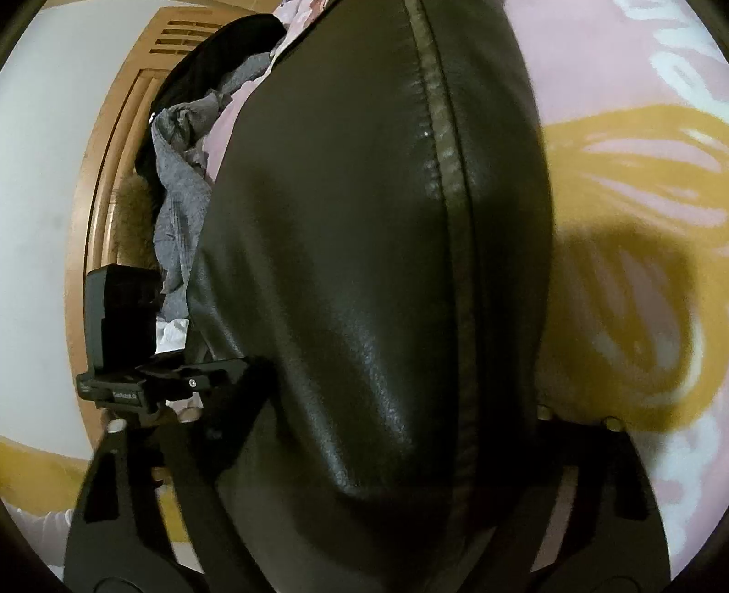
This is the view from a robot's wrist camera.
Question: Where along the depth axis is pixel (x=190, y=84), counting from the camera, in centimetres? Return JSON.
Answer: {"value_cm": 40.7}

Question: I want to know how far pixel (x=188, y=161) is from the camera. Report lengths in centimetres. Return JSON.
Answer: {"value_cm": 38.2}

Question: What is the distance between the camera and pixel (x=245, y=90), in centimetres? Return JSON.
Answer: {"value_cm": 37.6}

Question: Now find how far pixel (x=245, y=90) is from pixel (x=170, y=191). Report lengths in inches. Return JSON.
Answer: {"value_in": 8.7}

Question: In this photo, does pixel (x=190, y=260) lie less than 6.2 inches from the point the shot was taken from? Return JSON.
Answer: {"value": false}

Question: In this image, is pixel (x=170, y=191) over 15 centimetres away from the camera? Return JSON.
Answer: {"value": true}

